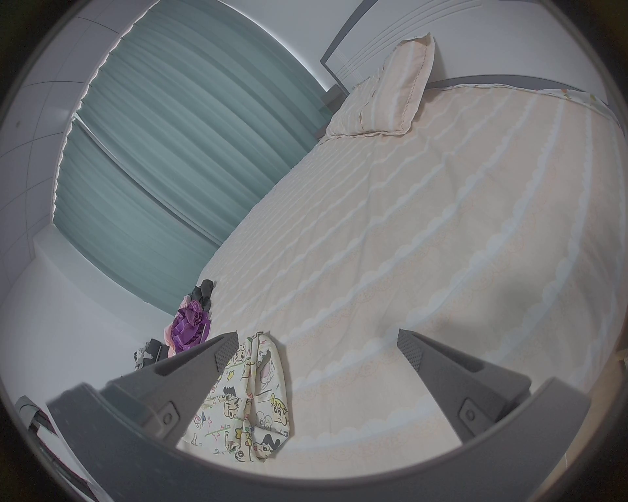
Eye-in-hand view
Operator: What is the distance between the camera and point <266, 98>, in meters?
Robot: 1.069 m
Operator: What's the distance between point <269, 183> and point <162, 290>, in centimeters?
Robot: 195.9 cm
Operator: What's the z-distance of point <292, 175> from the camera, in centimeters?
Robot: 96.9 cm
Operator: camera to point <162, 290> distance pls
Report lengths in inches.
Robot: 67.6 in
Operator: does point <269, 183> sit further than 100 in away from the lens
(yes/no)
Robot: no
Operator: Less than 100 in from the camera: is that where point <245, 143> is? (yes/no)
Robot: yes
